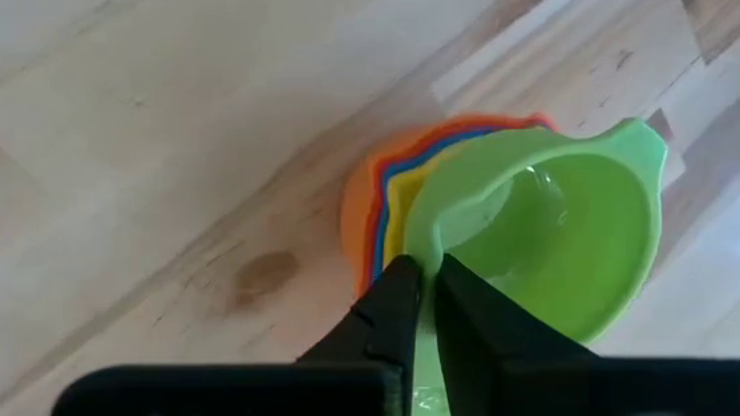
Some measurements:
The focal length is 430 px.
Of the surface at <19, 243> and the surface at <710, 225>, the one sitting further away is the surface at <710, 225>.
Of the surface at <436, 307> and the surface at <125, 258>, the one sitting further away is the surface at <125, 258>.
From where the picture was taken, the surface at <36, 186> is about 155 millimeters away.
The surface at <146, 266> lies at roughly 170 millimeters from the camera.
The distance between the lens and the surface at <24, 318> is 161 millimeters.
